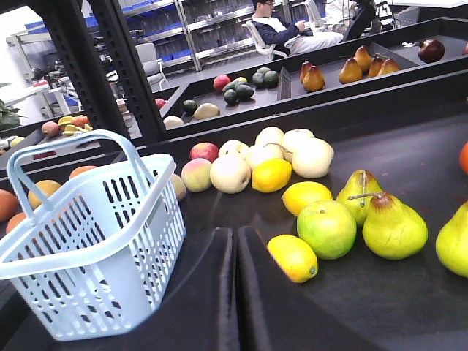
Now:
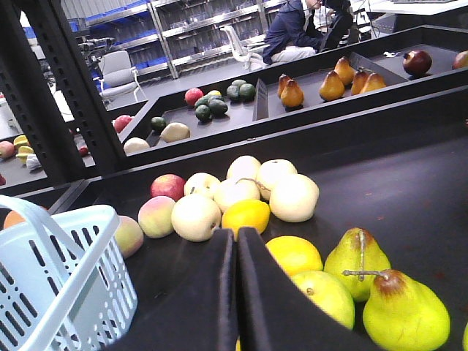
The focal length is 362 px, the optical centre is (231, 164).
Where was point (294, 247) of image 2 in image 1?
[311, 188]
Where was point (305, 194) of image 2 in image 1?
[321, 155]
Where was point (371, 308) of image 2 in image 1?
[368, 221]
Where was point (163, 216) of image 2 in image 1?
[202, 172]
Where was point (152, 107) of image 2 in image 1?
[184, 91]
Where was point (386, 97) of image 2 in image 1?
[399, 79]
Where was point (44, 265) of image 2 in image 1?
[113, 202]
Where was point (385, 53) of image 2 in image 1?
[403, 43]
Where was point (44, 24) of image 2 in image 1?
[105, 13]
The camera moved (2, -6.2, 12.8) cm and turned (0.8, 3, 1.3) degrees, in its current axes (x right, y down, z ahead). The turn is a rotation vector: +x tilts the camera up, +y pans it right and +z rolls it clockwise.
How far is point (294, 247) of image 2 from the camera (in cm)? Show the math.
Same point in image 1: (311, 188)
Lens distortion: small
Without the rotation = (311, 188) rotated by (-0.8, -3, -1.3) degrees = (292, 191)
Parallax in y = 191 - 247 = -56 px
Pixels from centre = 191 - 164 = 27 px
Depth = (focal length × move down - pixels from centre × move ahead) / parallax = (362 × (-6.2) - 27 × 12.8) / (-56) = (-2244.4 - 345.6) / (-56) = -2590 / (-56) = 46.2 cm
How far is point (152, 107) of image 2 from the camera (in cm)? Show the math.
Same point in image 1: (184, 91)
Lens distortion: small
Without the rotation = (184, 91) rotated by (-0.8, -3, -1.3) degrees = (163, 97)
Parallax in x = 163 - 152 = 11 px
Pixels from centre = 163 - 231 = -68 px
Depth = (focal length × move right - pixels from centre × move ahead) / parallax = (362 × 2 - (-68) × 12.8) / 11 = (724 - (-870.4)) / 11 = 1594.4 / 11 = 144.9 cm
